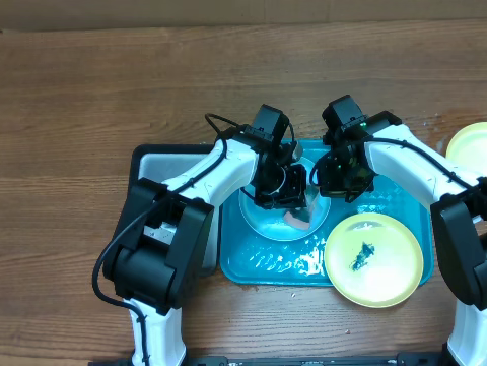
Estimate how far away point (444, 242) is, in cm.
50.2
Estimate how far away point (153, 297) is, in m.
0.505
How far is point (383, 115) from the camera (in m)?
0.684
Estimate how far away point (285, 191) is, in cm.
82.0
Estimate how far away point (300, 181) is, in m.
0.815
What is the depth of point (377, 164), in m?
0.645
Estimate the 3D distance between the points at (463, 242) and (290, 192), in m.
0.378
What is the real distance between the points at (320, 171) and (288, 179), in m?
0.059
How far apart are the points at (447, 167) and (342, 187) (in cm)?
29.2
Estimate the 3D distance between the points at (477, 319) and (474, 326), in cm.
2.7
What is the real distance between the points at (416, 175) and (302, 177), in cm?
28.9
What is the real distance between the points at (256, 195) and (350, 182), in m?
0.178
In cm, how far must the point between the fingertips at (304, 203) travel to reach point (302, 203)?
2.5
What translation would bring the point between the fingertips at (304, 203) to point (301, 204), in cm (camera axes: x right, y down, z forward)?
-0.7, 0.1, -3.1
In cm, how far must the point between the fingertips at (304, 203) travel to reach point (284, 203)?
8.4
